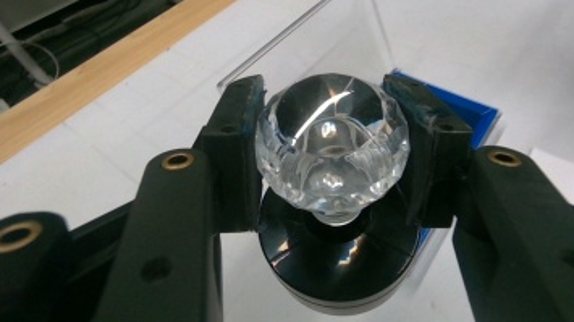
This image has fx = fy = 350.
Q: Looking at the faceted crystal knob near 332,148, how wide is it? Measure in mm. Reply in plain English.
A: My estimate is 40 mm.
